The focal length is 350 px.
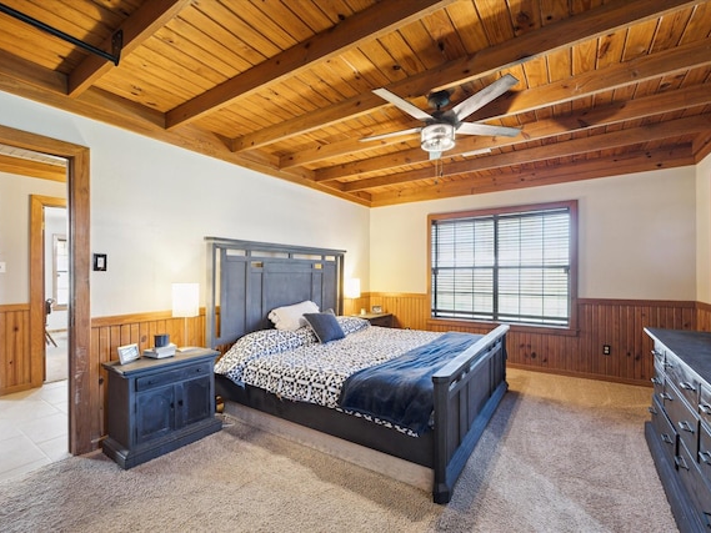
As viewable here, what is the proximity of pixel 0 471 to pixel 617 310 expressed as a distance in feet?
19.7

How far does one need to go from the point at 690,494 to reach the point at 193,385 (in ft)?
10.9

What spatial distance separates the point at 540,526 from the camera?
6.20ft

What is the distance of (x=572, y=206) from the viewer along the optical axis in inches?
174

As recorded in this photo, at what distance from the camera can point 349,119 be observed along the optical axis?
10.1 feet

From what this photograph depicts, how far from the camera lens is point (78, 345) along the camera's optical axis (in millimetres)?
2779

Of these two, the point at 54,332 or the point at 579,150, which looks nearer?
the point at 579,150

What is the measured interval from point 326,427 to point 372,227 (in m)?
4.01

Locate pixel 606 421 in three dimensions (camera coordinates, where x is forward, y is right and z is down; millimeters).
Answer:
(3118, 2306, 1419)

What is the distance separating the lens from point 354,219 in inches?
229

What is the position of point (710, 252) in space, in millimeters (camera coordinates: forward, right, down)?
(3420, 3621, -140)

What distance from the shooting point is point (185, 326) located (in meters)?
3.39

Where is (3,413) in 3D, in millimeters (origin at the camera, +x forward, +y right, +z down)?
(3586, -3414, 1434)

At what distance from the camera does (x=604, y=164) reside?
4212mm

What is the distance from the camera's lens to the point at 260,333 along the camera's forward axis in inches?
141

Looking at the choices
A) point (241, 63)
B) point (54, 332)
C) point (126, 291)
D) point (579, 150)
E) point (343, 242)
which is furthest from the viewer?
point (54, 332)

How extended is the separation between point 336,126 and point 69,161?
7.27 feet

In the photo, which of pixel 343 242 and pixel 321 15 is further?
pixel 343 242

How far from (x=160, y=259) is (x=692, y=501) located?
4030mm

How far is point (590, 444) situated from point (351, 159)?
3.89 m

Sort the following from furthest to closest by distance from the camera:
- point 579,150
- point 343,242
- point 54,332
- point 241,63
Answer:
1. point 54,332
2. point 343,242
3. point 579,150
4. point 241,63

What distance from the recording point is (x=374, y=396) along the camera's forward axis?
2.39 m

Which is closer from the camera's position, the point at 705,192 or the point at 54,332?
the point at 705,192
